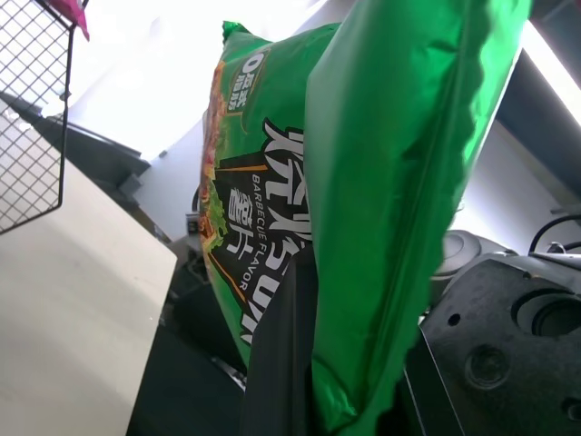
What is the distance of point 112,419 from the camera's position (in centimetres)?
30.7

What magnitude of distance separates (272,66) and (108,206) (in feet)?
2.244

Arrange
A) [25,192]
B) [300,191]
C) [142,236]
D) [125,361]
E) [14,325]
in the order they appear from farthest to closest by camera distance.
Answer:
[142,236] > [25,192] > [125,361] > [14,325] > [300,191]

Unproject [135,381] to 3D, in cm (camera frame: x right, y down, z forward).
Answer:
(-16.1, 16.7, 36.9)

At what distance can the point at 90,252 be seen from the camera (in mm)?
498

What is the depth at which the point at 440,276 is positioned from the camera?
0.233 metres

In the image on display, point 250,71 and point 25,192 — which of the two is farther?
point 25,192

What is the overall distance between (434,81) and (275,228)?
0.067m

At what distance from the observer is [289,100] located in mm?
98

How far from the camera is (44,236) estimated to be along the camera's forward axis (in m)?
0.441

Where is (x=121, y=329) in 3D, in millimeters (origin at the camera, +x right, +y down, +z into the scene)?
(-200, 128, 420)

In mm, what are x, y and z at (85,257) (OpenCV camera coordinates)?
(-278, 49, 481)

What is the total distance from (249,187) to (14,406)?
10.51 inches

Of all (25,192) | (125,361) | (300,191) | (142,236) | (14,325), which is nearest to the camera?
(300,191)

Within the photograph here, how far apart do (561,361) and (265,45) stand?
0.160 meters

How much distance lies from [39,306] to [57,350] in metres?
0.053

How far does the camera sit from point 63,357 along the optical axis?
1.038ft

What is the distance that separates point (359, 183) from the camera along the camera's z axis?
0.189 feet

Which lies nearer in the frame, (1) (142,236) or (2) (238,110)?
(2) (238,110)

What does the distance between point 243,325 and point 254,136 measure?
0.210 feet

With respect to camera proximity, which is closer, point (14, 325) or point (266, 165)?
point (266, 165)

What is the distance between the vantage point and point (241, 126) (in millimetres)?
113

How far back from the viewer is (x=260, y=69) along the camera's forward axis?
4.29 inches
